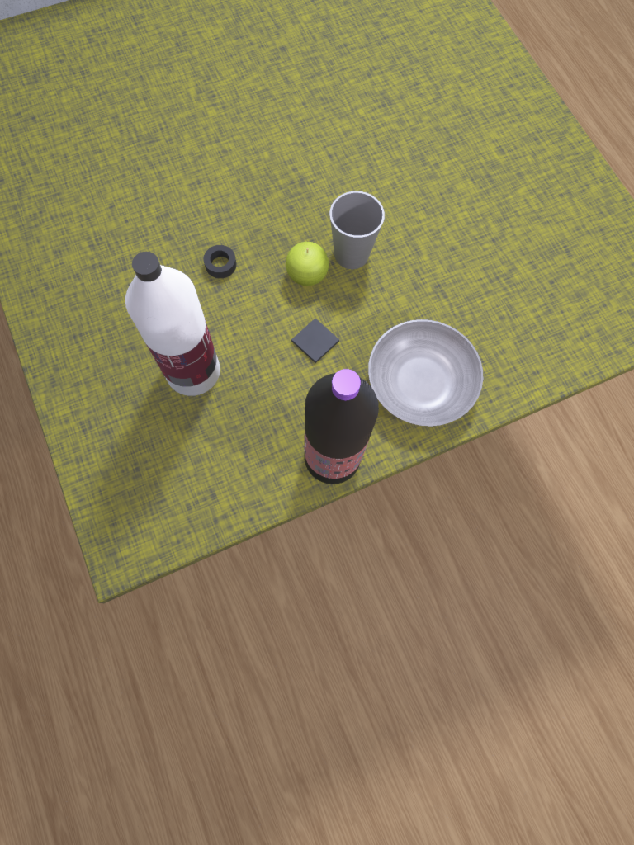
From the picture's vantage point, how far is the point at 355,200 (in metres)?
0.97

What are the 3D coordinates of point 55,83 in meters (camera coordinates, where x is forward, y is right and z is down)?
(1.152, -0.499, -0.647)

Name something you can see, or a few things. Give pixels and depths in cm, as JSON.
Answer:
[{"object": "bottle", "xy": [172, 325], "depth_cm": 74.3}, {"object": "tile", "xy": [315, 340], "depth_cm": 99.0}]

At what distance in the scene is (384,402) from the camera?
93.6 centimetres

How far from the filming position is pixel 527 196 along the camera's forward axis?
1097 millimetres

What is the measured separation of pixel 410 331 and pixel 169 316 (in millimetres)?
414

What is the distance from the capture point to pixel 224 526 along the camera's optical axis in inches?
35.48

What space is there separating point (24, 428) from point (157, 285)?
50.48 inches

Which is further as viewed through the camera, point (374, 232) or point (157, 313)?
point (374, 232)

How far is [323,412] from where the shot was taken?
684 mm

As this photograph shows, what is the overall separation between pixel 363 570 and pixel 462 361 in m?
0.87

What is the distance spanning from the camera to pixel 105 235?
1051mm

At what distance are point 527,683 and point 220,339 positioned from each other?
124.5 cm

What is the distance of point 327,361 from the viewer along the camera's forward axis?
98.7 cm

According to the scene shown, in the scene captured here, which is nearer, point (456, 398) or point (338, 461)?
point (338, 461)

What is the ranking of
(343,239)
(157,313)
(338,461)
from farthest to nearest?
(343,239)
(338,461)
(157,313)

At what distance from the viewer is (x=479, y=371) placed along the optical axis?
0.95 metres

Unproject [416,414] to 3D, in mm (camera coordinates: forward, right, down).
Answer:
(949, 156, -12)
